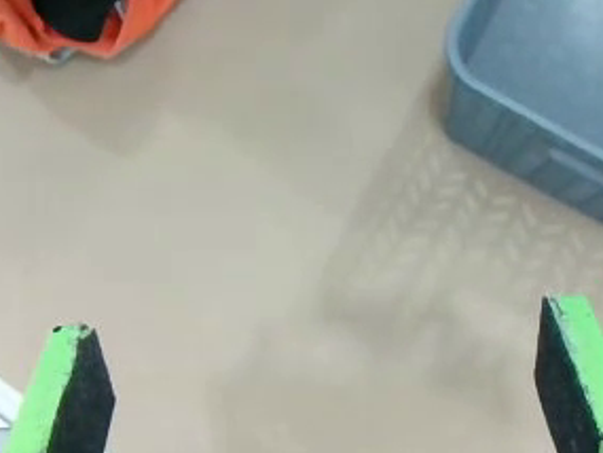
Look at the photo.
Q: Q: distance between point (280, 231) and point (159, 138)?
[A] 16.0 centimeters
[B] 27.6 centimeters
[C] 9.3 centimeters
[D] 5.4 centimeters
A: C
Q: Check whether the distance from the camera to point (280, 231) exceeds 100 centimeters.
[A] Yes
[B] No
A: B
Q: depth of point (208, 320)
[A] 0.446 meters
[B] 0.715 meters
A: A
